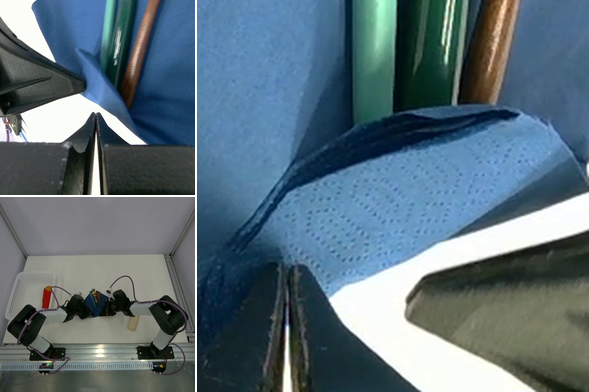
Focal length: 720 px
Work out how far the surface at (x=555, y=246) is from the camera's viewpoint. 0.173 m
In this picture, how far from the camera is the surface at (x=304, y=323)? 0.114 m
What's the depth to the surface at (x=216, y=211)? 0.131 m
